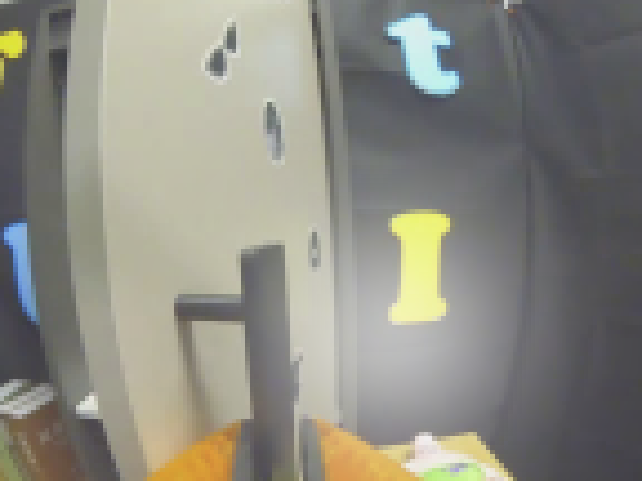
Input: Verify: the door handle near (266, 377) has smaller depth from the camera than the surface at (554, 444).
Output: Yes.
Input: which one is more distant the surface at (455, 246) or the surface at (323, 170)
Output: The surface at (455, 246).
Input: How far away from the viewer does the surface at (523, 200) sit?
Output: About 1120 millimetres.
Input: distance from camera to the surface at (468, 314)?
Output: About 1111 millimetres.
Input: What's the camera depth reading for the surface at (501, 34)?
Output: About 1112 millimetres.
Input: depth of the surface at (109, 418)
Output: About 100 millimetres.
